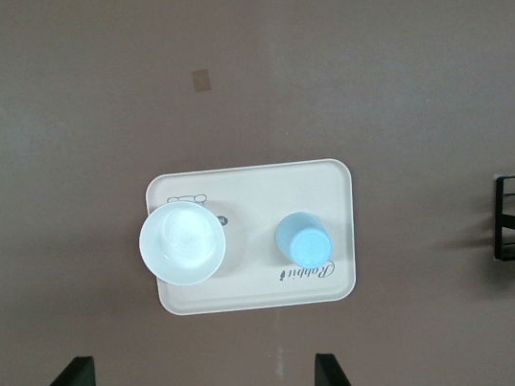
(1) Which of these two is farther away from the gripper's fingertips: the white bowl at pixel [181, 234] or the light blue cup?
Solution: The white bowl.
(2) Gripper stays still; the tray at pixel [249, 198] moves. Left or right in the image to align?
Solution: Left.
(3) After the gripper moves 18 cm in its pointing direction, are the fingertips beyond the point level with the tray at pixel [249, 198]? Yes or no?
Solution: No.
